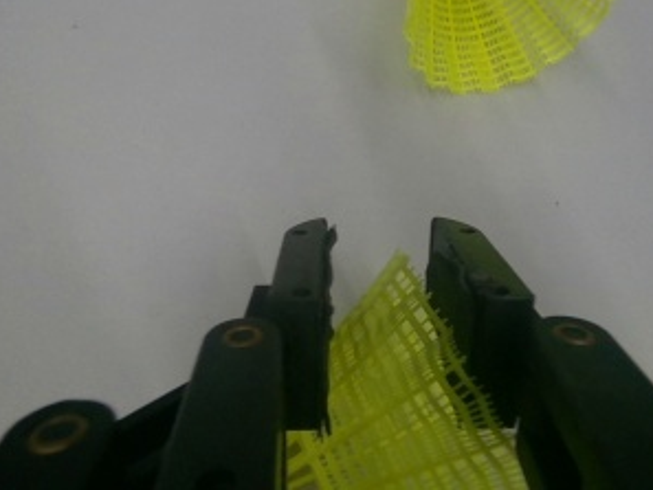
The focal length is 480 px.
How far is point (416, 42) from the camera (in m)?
0.157
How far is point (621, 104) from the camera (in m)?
0.166
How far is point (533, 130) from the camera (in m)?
0.158
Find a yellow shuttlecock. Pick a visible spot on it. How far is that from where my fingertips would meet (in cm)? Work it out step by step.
Where the fingertips would meet: pixel (377, 254), depth ≈ 11.2 cm
Yellow shuttlecock: pixel (500, 18), depth ≈ 16.0 cm
Forward = object depth − fingertip depth = 16.0 − 11.2 = 4.8 cm
Right of the fingertips ≈ 4.5 cm
Down from the fingertips ≈ -7.7 cm
Total distance = √(forward² + right² + down²) = √(4.8² + 4.5² + (-7.7)²) = 10.1 cm
